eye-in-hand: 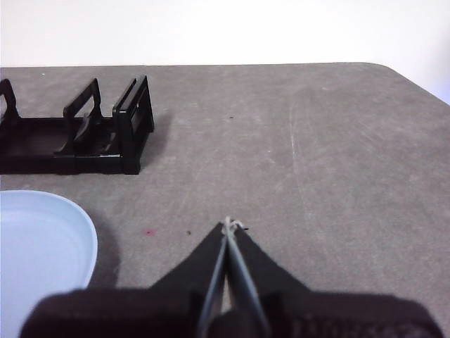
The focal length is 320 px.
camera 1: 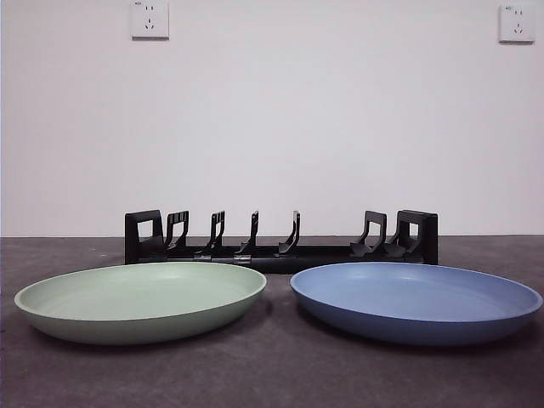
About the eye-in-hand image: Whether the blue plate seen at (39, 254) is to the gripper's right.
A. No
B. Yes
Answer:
A. No
